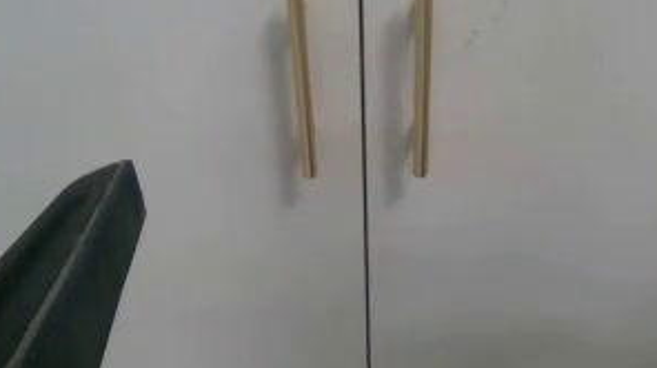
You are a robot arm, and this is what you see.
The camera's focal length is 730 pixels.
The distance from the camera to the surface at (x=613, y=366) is 63 centimetres.
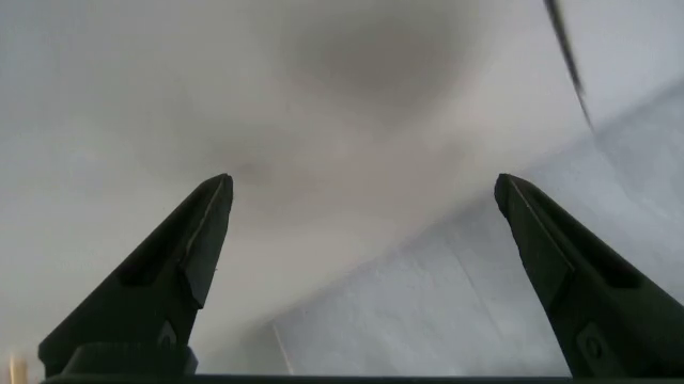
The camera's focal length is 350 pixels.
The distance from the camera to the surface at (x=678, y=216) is 44 centimetres.
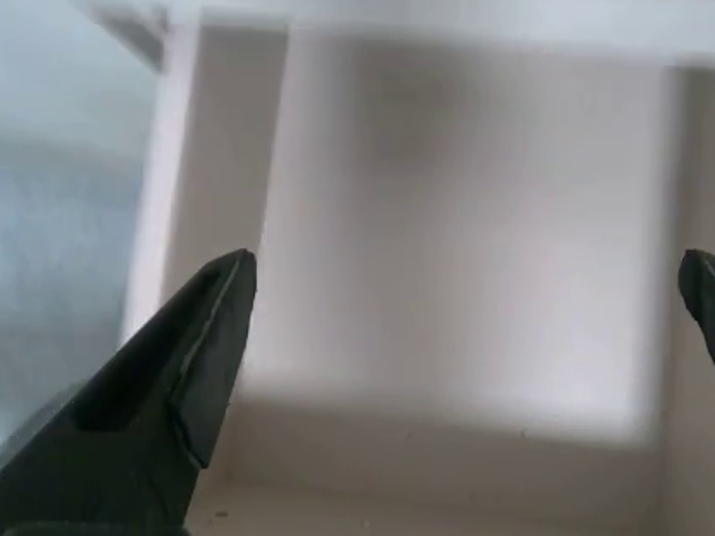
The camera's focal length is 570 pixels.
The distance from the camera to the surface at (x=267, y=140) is 42 centimetres.
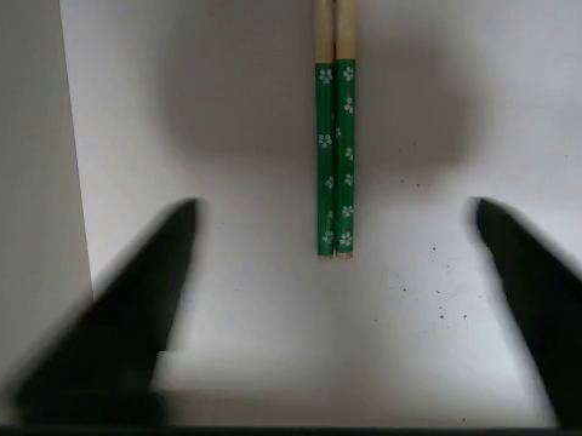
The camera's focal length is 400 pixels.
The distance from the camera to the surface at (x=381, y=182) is 14 centimetres.
